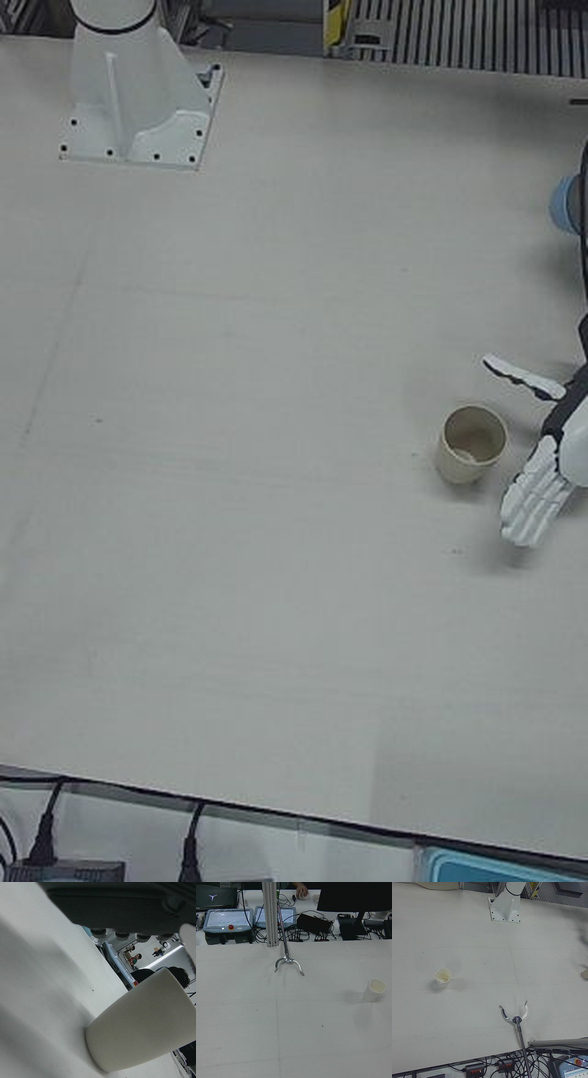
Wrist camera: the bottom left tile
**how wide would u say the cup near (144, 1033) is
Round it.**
The cup near (144, 1033): about 6 cm.

